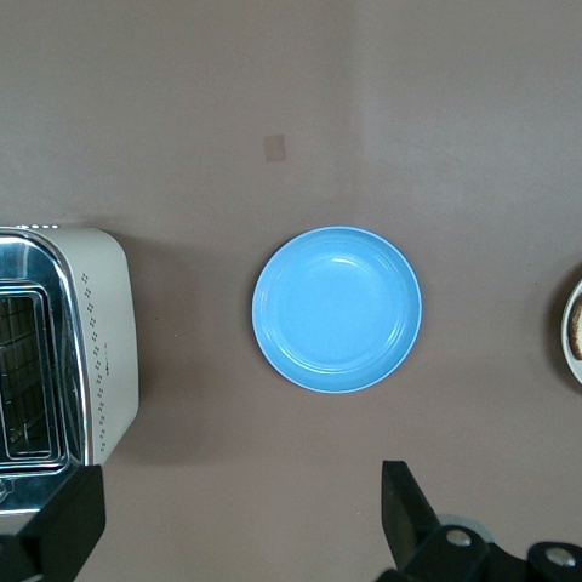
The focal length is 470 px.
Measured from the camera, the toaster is 14.8 inches away.
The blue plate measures 7.8 inches across.
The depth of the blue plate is 22.2 inches.
